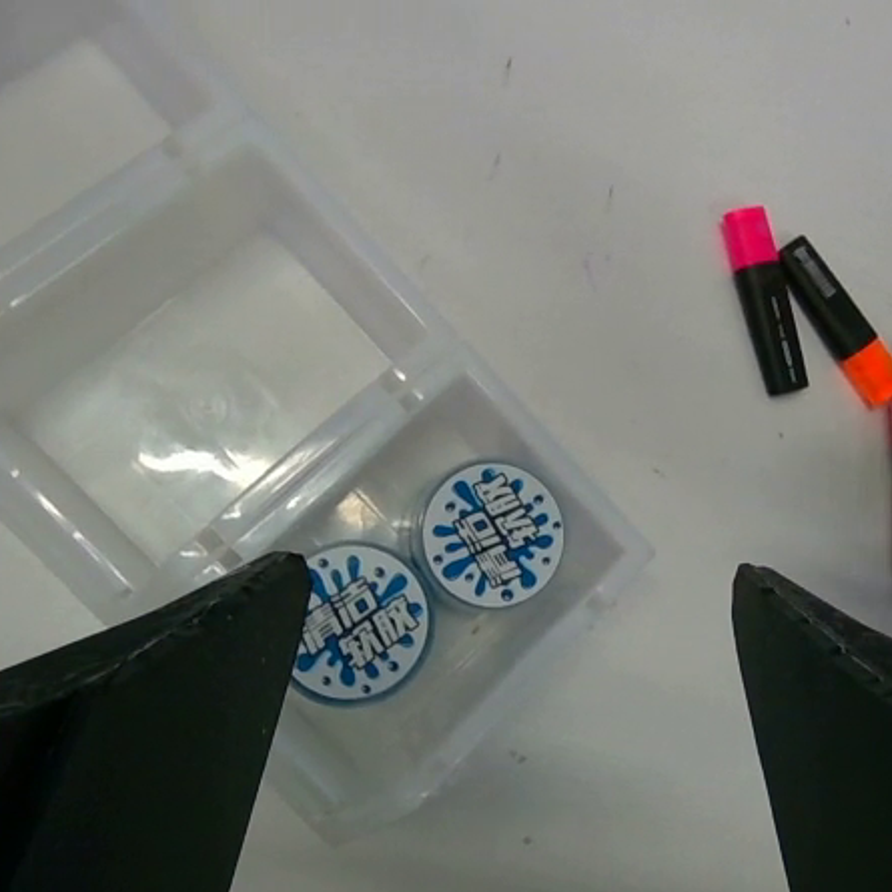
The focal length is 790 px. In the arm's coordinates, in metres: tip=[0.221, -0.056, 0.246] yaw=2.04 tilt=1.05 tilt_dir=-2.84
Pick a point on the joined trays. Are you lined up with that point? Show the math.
Joined trays: pixel (207, 141)
Spot straight below the gripper: (413, 589)
Offset right in the image ≈ -0.084 m
Offset up in the image ≈ 0.170 m
Image right, in the arm's axes = (cos(yaw), sin(yaw)) = (cos(2.04), sin(2.04)) = (-0.452, 0.892)
Image up, in the arm's axes = (-sin(yaw), cos(yaw)) = (-0.892, -0.452)
Move = offset right × image right + offset up × image up = -0.084 × (-0.452, 0.892) + 0.170 × (-0.892, -0.452) = (-0.114, -0.152) m
Target = tip + move = (0.221, -0.056) + (-0.114, -0.152) = (0.107, -0.208) m
Distance to move = √((-0.114)² + (-0.152)²) = 0.190 m
Lined up (within 0.02 m)? 0.190 ≥ 0.02, so no
